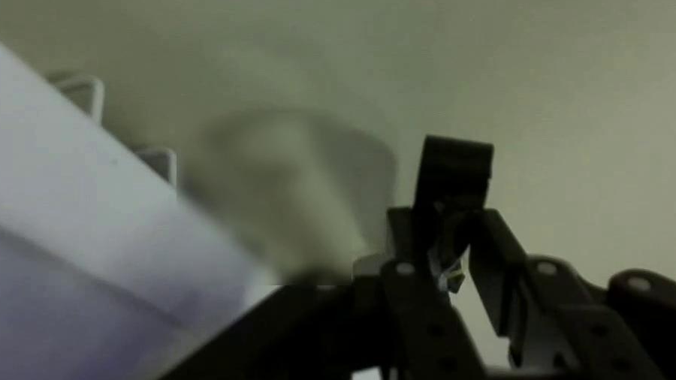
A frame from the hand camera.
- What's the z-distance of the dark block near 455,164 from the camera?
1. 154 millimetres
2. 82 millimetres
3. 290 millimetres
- 1
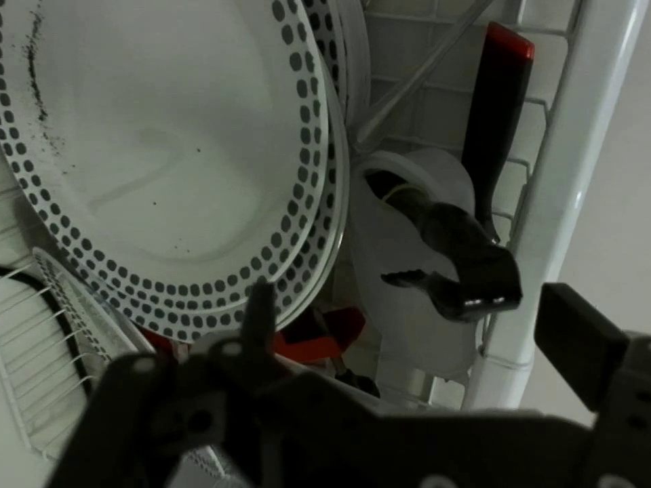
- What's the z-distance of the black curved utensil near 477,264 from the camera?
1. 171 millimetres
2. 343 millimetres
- 1
